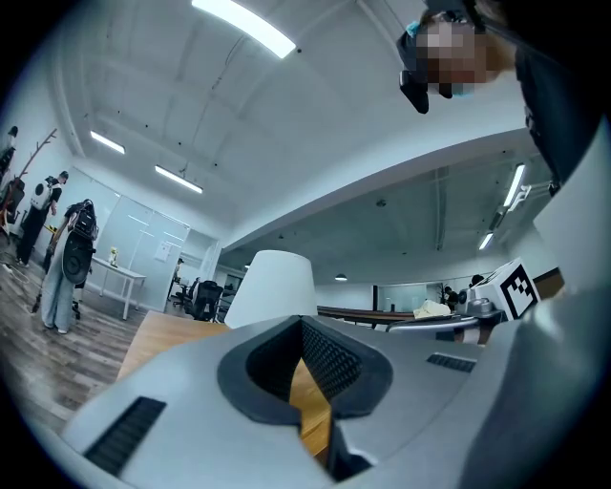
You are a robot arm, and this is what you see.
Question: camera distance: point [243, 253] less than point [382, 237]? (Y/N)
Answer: N.

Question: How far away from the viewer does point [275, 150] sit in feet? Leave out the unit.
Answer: 8.4

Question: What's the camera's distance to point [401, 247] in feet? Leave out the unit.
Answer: 14.1

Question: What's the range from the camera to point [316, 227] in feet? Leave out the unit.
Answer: 13.1

